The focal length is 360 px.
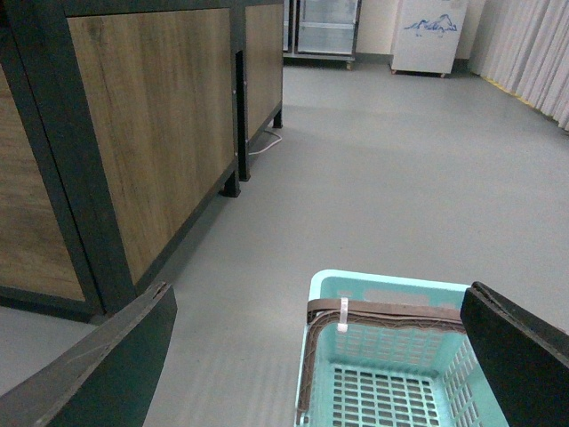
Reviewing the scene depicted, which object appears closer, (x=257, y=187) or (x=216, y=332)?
(x=216, y=332)

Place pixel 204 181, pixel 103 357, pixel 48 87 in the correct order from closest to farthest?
1. pixel 103 357
2. pixel 48 87
3. pixel 204 181

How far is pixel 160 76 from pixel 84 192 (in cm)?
28.2

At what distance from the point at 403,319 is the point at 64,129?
1.718 ft

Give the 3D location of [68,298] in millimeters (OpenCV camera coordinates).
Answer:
(-412, 152, 669)

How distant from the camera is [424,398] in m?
0.620

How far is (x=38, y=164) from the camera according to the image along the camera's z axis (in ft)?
1.705

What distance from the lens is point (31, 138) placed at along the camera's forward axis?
0.499 meters

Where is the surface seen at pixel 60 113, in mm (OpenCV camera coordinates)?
(-297, -140, 467)

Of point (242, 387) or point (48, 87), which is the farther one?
point (242, 387)

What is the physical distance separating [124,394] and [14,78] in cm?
53.7

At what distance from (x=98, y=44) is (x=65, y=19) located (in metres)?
0.060

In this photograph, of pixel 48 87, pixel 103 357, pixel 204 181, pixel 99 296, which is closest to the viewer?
pixel 103 357

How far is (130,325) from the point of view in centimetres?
7.8

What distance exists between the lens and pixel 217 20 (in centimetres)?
92.7

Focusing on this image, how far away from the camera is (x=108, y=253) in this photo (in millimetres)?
582

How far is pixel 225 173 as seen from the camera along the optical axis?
113.0 cm

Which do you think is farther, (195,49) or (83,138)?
(195,49)

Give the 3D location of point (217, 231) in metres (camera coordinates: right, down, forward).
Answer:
(-0.196, 0.039, 1.043)

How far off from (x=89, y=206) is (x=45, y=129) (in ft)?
0.400

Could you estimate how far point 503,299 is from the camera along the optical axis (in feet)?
0.291

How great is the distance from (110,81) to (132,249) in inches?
11.28

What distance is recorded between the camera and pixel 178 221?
0.826 metres
